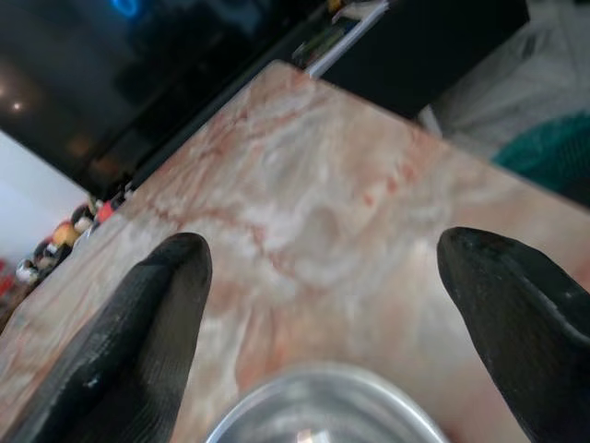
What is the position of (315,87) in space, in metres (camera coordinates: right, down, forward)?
(0.031, -0.199, 0.568)

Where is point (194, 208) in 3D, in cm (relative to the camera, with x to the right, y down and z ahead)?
(-15.6, -1.4, 57.2)

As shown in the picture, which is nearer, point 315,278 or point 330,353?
point 330,353

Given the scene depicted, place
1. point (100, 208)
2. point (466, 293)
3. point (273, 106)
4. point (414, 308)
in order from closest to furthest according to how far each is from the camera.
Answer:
point (466, 293), point (414, 308), point (273, 106), point (100, 208)

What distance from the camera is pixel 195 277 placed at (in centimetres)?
9.0

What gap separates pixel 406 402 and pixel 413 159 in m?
0.21

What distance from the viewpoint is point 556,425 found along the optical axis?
6.3 cm

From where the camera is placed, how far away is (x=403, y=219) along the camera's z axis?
0.28 metres

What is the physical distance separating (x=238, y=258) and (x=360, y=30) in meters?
0.70

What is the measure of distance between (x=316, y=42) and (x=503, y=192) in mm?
856

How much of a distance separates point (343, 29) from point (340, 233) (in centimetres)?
77.1

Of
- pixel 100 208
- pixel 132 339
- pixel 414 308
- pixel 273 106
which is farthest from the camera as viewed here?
pixel 100 208

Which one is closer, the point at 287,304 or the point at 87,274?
the point at 287,304

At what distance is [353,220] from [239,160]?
1.015 ft

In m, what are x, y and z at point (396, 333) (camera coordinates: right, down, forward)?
(0.061, 0.070, 0.223)

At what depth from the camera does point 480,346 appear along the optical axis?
8.4 centimetres

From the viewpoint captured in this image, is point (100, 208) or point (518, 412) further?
point (100, 208)

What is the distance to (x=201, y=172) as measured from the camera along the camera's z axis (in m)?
0.65

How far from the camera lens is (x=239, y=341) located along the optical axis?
30.9cm

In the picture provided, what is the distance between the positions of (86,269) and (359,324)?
64.8 centimetres

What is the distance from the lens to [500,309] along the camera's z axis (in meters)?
0.07

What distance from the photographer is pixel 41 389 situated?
0.181 feet

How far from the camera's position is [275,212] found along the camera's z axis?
40.9 cm
